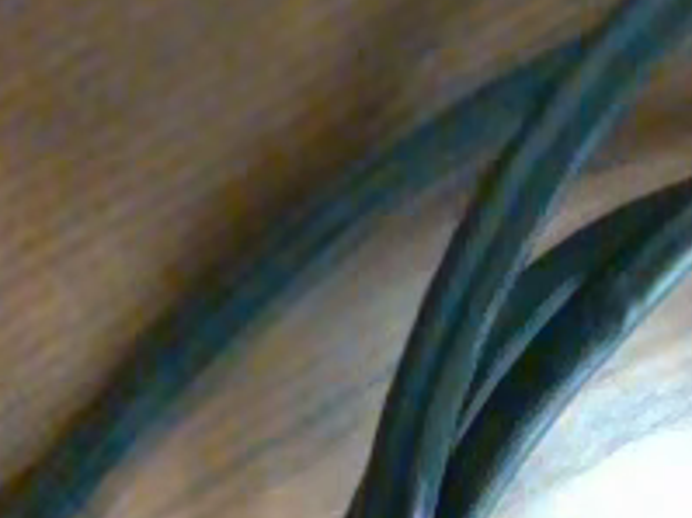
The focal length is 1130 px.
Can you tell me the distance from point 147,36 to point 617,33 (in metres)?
0.04

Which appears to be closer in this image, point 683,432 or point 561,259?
point 561,259

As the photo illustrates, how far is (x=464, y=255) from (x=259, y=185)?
20 millimetres

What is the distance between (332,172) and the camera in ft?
0.35

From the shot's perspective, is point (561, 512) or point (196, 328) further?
point (561, 512)

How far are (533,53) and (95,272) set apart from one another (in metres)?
0.05

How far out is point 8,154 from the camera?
0.10 metres

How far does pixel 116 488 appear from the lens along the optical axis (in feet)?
0.35

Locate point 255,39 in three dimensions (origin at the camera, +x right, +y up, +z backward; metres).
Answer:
(-0.008, 0.019, -0.100)

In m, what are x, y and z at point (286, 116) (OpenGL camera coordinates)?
(-0.005, 0.013, -0.103)

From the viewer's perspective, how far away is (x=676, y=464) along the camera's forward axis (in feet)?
0.43

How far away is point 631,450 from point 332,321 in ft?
0.14

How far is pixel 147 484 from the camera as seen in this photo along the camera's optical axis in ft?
0.35

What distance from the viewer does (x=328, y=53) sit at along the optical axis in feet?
0.34

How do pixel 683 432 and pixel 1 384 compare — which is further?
pixel 683 432

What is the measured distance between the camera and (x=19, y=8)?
0.09m

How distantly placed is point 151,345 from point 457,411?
29 mm

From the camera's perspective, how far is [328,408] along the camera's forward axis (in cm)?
11.2

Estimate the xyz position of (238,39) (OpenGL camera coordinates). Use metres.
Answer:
(-0.009, 0.019, -0.099)

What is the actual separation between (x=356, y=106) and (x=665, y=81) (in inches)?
1.29

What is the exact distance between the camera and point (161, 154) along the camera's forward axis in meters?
0.10
